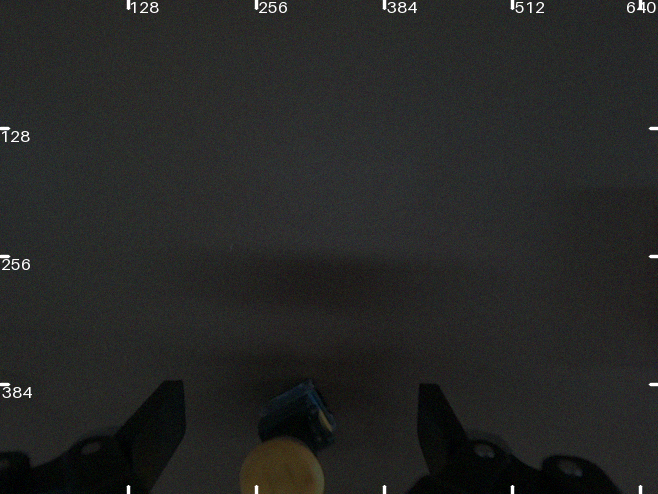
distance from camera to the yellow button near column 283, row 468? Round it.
~18cm

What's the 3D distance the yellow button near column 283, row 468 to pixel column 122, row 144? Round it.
~21cm

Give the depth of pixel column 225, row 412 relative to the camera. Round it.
~25cm

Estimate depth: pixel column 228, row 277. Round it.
~25cm

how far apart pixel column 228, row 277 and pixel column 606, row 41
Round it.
~27cm

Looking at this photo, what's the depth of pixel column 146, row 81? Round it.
~24cm

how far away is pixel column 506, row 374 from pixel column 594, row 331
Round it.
~6cm

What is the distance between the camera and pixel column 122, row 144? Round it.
~25cm

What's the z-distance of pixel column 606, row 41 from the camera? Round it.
~23cm

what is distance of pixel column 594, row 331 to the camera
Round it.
~24cm

